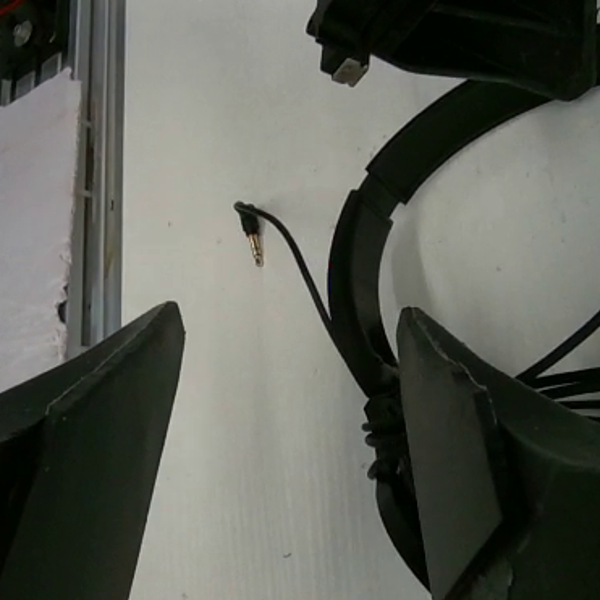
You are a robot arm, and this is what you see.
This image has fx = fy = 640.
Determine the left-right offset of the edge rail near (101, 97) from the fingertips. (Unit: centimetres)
left: 13.0 cm
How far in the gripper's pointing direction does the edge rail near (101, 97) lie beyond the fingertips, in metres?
0.243 m
